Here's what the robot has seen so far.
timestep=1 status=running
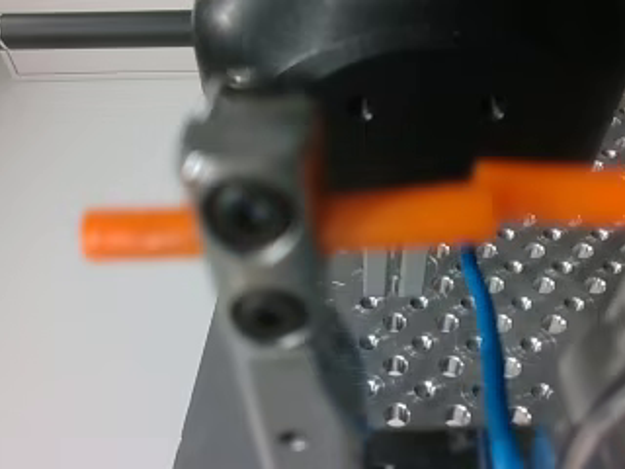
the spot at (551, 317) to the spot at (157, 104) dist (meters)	1.59
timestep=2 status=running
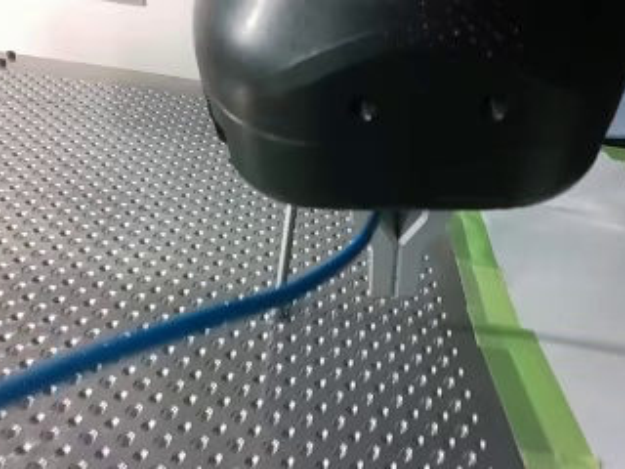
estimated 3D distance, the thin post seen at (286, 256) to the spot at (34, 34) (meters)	1.02
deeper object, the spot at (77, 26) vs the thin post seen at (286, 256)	spot at (77, 26)
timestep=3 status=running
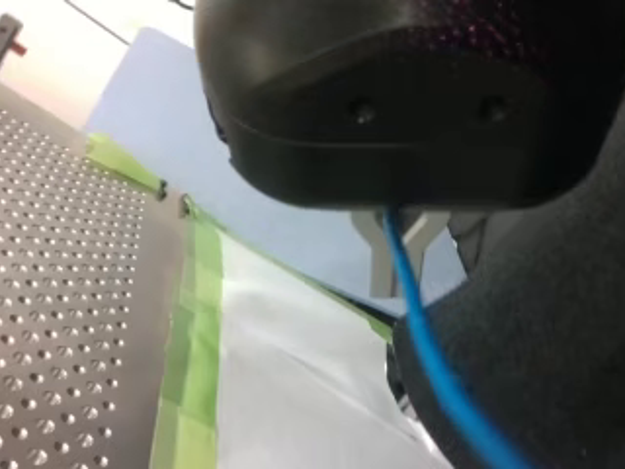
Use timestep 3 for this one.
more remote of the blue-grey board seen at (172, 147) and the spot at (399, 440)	blue-grey board seen at (172, 147)
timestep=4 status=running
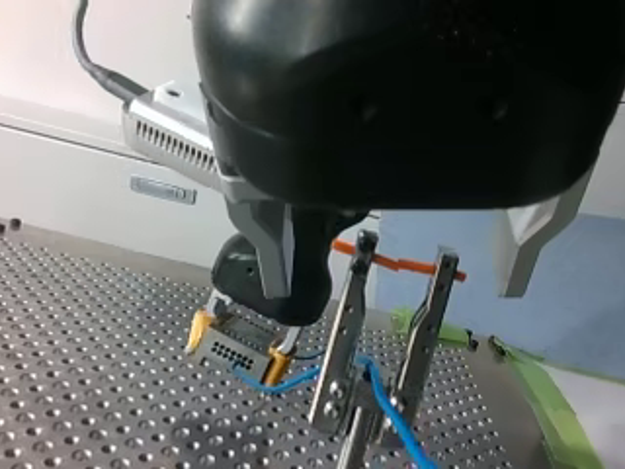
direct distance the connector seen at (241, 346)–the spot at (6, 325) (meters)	0.18
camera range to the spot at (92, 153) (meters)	1.11
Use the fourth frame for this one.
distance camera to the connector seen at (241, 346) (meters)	0.37
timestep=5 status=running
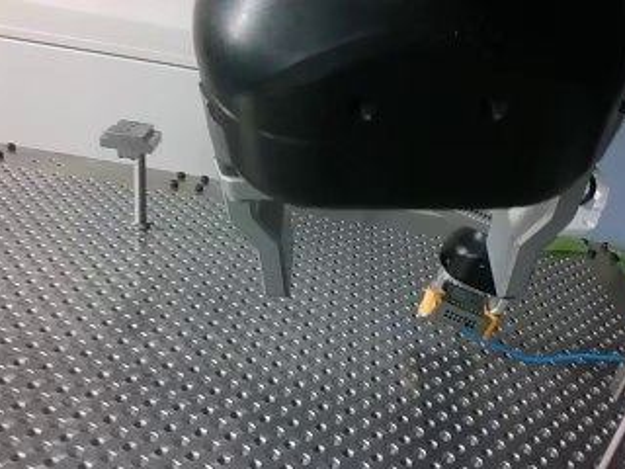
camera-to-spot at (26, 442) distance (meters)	0.38
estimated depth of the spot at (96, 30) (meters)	1.25
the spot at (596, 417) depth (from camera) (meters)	0.46
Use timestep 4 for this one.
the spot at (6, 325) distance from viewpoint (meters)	0.43
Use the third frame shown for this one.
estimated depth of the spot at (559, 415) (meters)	0.57
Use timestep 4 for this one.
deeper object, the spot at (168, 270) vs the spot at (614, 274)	spot at (614, 274)
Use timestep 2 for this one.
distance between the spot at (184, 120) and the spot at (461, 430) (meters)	0.48
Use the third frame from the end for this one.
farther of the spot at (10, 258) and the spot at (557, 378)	spot at (557, 378)
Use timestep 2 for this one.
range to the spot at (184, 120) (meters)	0.70
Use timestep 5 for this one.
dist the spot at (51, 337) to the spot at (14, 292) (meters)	0.07
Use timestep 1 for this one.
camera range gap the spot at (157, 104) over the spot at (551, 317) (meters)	1.45
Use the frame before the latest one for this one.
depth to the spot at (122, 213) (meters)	1.13
